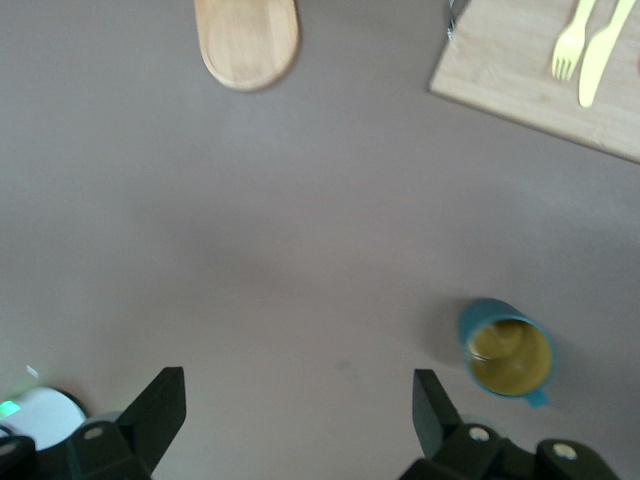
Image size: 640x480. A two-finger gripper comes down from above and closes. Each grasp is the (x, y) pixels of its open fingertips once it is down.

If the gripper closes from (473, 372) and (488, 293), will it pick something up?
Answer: No

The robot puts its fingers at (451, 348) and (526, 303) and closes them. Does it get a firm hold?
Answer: Yes

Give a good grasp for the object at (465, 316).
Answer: [[450, 343], [527, 303]]

